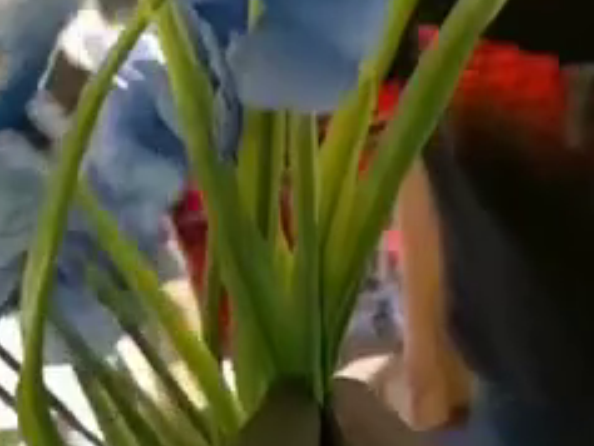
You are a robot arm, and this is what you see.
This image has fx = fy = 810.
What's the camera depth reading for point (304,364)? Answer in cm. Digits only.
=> 11.5
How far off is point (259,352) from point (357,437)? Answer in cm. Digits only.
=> 3.3
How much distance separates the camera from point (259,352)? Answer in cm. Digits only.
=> 11.5
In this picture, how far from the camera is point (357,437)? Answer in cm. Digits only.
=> 8.4
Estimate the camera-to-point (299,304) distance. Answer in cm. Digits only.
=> 11.4
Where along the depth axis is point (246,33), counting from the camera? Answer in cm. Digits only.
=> 11.8
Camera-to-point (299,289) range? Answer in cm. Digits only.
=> 11.4
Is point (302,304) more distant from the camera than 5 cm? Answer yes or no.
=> yes
